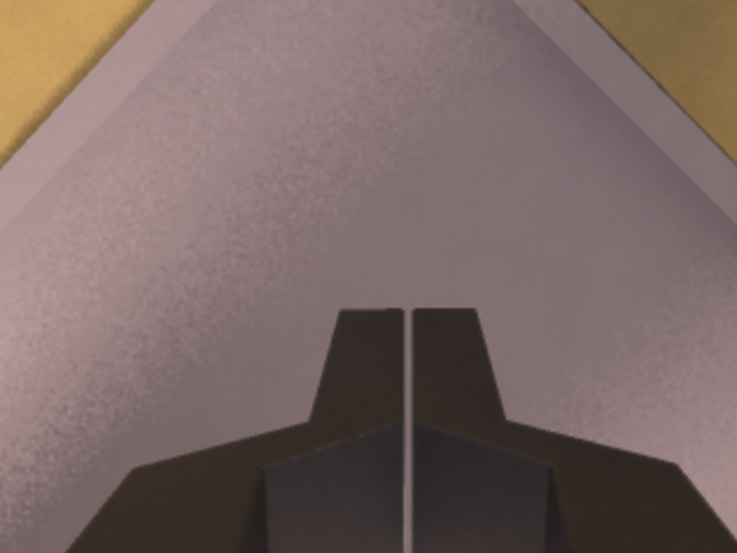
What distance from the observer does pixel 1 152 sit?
19.8 centimetres

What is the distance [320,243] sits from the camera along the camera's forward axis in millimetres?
201

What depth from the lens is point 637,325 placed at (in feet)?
0.674

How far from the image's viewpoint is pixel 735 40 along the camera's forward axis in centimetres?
18.4

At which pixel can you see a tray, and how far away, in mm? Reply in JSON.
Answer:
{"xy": [374, 192], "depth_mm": 196}

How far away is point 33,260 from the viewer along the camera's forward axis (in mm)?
204

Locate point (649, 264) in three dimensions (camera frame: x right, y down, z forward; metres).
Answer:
(0.051, -0.002, 0.200)

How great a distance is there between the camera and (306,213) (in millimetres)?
198

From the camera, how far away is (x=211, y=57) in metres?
0.186

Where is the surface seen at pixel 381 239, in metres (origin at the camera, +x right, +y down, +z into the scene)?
(0.002, -0.007, 0.200)

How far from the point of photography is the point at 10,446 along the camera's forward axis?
221 millimetres
